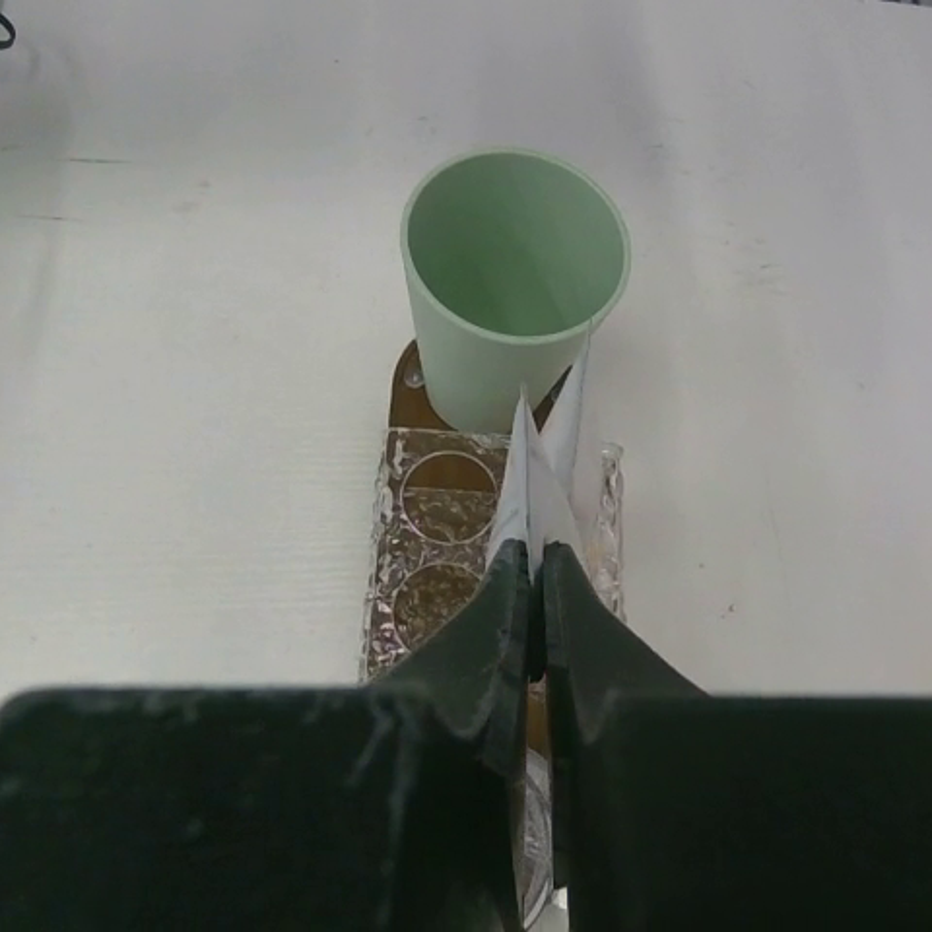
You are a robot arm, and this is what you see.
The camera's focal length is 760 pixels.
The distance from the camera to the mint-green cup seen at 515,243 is 34.2 centimetres.
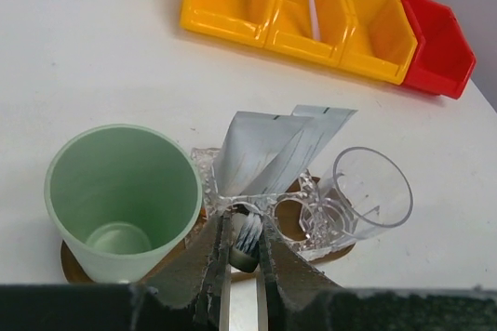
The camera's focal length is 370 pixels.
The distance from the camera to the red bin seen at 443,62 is 65.1 centimetres.
